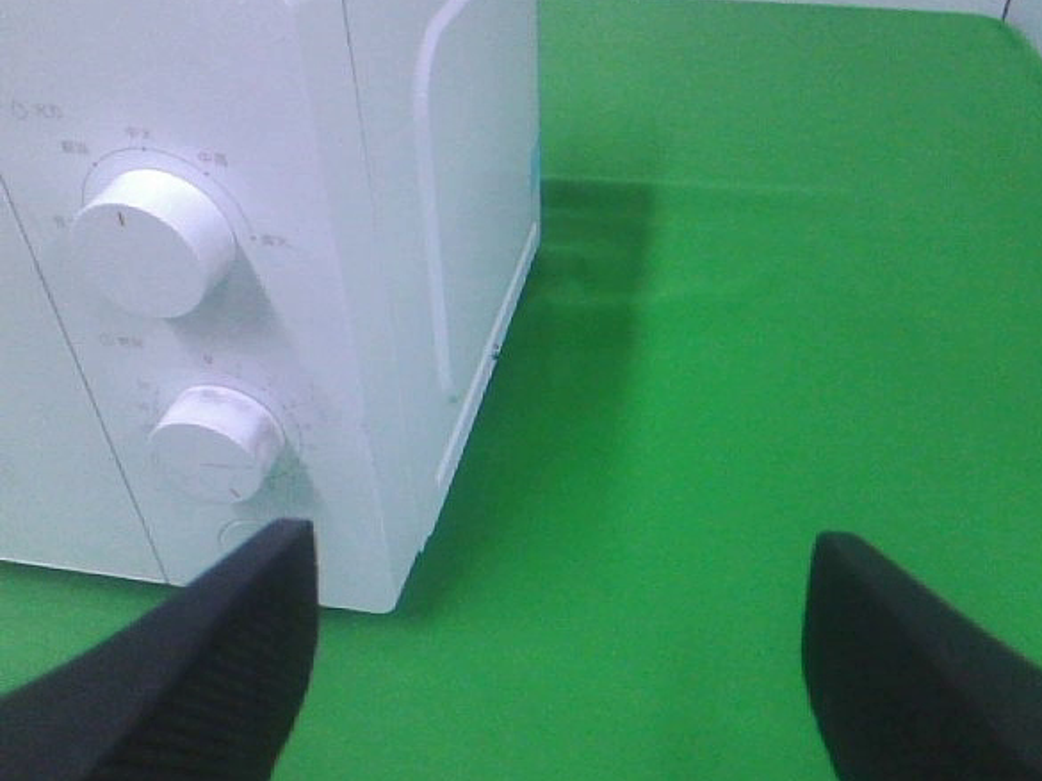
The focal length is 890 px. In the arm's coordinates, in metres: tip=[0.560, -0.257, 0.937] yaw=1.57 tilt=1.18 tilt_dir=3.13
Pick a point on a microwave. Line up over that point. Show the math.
Microwave: pixel (271, 161)
Where the gripper would land: below the picture
Error right in the picture ≈ -0.074 m
Error up in the picture ≈ 0.137 m
Picture right, in the arm's axes = (cos(yaw), sin(yaw)) = (cos(1.57), sin(1.57)) = (0.001, 1.000)
Picture up, in the arm's axes = (-sin(yaw), cos(yaw)) = (-1.000, 0.001)
Move = error right · picture right + error up · picture up = -0.074 · (0.001, 1.000) + 0.137 · (-1.000, 0.001) = (-0.137, -0.074) m
Goal = tip + move = (0.560, -0.257) + (-0.137, -0.074) = (0.423, -0.331) m
Length of the move = √((-0.137)² + (-0.074)²) = 0.156 m
Lined up already (within 0.02 m)? 0.156 ≥ 0.02, so no
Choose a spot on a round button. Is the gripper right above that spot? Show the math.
Round button: pixel (152, 241)
Where the gripper would land: below the picture
Error right in the picture ≈ -0.104 m
Error up in the picture ≈ 0.124 m
Picture right, in the arm's axes = (cos(yaw), sin(yaw)) = (cos(1.57), sin(1.57)) = (0.001, 1.000)
Picture up, in the arm's axes = (-sin(yaw), cos(yaw)) = (-1.000, 0.001)
Move = error right · picture right + error up · picture up = -0.104 · (0.001, 1.000) + 0.124 · (-1.000, 0.001) = (-0.124, -0.104) m
Goal = tip + move = (0.560, -0.257) + (-0.124, -0.104) = (0.436, -0.361) m
Length of the move = √((-0.124)² + (-0.104)²) = 0.162 m
Lined up (within 0.02 m)? 0.162 ≥ 0.02, so no
